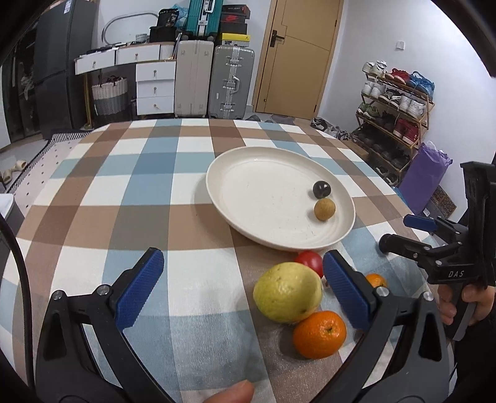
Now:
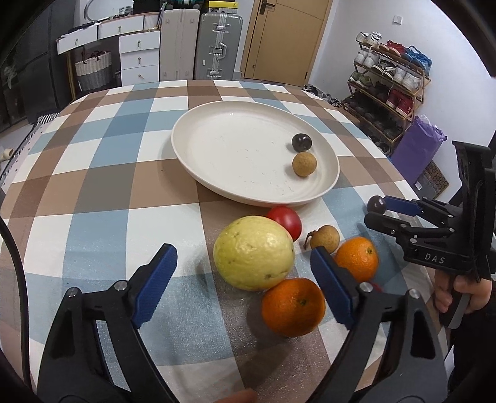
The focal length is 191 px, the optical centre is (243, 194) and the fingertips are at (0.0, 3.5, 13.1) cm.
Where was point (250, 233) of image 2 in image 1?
[290, 278]
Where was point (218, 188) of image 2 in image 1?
[250, 234]
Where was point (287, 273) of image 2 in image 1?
[317, 307]
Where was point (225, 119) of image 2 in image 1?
[252, 166]
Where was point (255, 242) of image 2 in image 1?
[295, 285]
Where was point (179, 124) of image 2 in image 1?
[211, 170]
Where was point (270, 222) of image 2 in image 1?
[304, 267]
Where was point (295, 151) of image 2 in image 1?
[316, 198]
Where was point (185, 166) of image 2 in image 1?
[220, 212]
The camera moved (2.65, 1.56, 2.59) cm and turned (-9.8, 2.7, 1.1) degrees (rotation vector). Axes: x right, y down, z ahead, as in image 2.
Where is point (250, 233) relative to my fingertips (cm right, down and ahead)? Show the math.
Match in image 1: (290, 278)
Lens distortion: too large to triangulate
Depth by eye: about 12.3 cm
Right of the camera = (x - centre x) * depth / focal length = (250 - 243) * 12.3 / 191 = 0.5 cm
Down from the camera = (y - centre y) * depth / focal length = (233 - 194) * 12.3 / 191 = 2.5 cm
Offset = (right, down, depth) - fingertips = (0.5, 2.5, 12.3) - (0.0, 3.5, 13.1) = (0.5, -1.0, -0.8) cm
Between the fingers? maybe
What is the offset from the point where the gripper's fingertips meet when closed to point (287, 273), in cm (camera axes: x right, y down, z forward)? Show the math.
Match in image 1: (317, 307)
Lens distortion: too large to triangulate
Depth by eye: about 12.5 cm
Right of the camera: about 3.2 cm
Down from the camera: about 5.6 cm
Offset = (right, down, depth) - fingertips = (3.2, 5.6, 12.5) - (0.0, 3.5, 13.1) = (3.2, 2.1, -0.6) cm
Between the fingers? no
